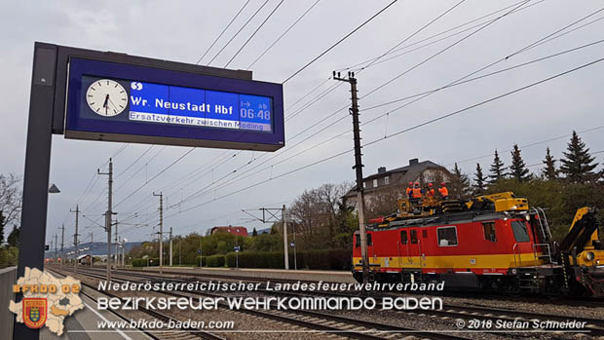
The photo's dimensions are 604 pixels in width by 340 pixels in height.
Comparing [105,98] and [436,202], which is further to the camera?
[436,202]

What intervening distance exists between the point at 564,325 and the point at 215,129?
9531 mm

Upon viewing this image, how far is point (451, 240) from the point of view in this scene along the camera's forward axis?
57.4 ft

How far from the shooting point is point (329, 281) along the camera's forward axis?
2662 centimetres

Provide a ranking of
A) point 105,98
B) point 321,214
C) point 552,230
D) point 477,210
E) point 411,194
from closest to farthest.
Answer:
point 105,98, point 477,210, point 411,194, point 552,230, point 321,214

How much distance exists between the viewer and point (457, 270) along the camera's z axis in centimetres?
1716

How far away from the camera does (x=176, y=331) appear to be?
11.7 m

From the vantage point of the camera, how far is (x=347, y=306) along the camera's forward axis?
15.5m

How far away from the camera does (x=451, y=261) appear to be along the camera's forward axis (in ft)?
57.1

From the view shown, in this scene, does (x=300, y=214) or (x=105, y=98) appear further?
(x=300, y=214)

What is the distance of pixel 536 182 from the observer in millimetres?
32219

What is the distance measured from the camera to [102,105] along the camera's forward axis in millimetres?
8930

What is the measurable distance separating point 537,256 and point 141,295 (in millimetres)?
18279

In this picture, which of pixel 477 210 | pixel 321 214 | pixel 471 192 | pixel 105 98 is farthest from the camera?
pixel 321 214

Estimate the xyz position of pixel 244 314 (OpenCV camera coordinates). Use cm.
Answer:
(-194, 482, 1456)

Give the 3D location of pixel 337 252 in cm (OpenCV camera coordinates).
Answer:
(316, 736, 3875)

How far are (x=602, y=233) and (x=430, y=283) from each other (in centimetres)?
1440

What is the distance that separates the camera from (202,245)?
71.5m

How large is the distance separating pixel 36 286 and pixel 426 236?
1510 centimetres

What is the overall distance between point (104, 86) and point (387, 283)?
52.9 ft

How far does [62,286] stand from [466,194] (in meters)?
37.2

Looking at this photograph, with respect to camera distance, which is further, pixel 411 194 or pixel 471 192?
pixel 471 192

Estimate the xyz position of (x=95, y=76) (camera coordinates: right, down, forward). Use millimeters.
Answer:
(-4190, -1902, 8867)
